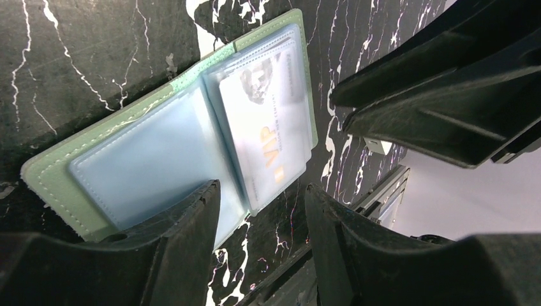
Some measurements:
Going 2 centimeters along the direction the fingers point: short of the pale credit card seen at (268, 127) still?
Answer:
yes
Lateral shift needed to align the end effector with the pale credit card seen at (268, 127)? Measure in cm.
Answer:
right by 0.4 centimeters
